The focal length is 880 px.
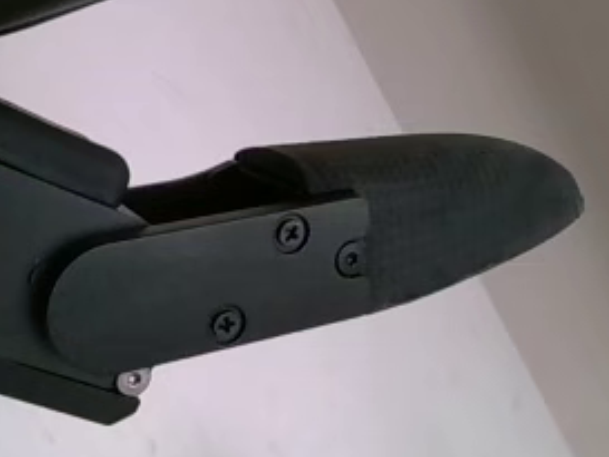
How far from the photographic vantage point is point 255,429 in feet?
0.915

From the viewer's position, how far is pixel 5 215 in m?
0.074

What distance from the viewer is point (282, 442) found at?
0.291m

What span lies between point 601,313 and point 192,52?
42.9cm

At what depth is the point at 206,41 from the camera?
1.281 feet

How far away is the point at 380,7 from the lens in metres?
0.663

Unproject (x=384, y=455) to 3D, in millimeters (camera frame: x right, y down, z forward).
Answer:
(29, 86, 354)

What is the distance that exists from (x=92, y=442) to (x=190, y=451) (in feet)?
0.130

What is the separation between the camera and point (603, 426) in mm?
681

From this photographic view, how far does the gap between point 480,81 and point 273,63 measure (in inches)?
10.08

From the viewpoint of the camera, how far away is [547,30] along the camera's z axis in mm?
655

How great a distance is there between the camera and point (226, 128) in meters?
0.374

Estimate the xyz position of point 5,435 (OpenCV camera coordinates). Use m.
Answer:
(-0.066, 0.046, 0.189)

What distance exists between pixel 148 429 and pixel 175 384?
0.020m

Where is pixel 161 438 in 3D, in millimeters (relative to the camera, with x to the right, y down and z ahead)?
(-39, 56, 237)

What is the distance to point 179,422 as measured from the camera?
0.809 feet
